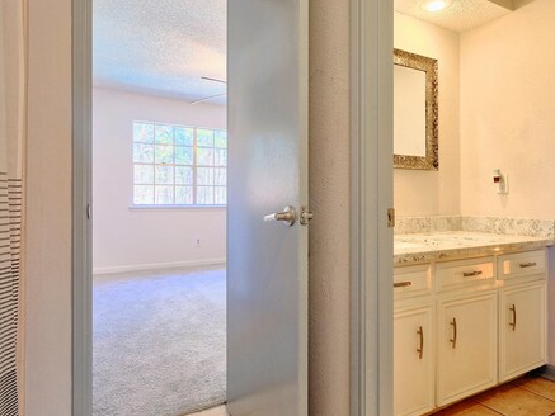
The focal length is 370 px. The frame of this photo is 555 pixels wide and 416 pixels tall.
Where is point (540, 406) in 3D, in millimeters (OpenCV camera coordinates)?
(1295, 980, 1809)

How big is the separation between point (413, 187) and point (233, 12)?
146 cm

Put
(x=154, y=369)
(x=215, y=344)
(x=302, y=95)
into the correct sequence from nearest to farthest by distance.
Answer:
(x=302, y=95) → (x=154, y=369) → (x=215, y=344)

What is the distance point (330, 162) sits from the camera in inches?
49.9

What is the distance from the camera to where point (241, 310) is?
163cm

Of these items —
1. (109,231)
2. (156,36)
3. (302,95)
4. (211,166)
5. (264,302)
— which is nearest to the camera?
(302,95)

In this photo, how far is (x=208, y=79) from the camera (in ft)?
15.4

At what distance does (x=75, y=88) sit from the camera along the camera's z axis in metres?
1.45

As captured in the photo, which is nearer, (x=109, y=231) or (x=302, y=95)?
(x=302, y=95)

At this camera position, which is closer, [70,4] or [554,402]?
[70,4]

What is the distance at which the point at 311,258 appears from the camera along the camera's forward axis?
4.51ft

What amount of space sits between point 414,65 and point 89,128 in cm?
189

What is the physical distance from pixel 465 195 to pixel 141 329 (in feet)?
8.50

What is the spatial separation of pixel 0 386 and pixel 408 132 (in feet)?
7.47

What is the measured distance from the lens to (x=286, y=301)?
1253mm

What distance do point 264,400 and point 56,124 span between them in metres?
1.32

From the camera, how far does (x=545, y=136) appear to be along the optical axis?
2125 mm

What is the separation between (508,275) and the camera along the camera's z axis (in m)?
1.86

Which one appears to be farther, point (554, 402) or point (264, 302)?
point (554, 402)

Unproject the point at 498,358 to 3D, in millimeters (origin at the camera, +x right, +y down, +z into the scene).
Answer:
(1094, 746, 1820)

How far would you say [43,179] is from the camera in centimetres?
141

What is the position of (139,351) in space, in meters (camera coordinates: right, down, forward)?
(-0.92, 0.96, 2.47)

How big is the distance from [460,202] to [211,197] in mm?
4201
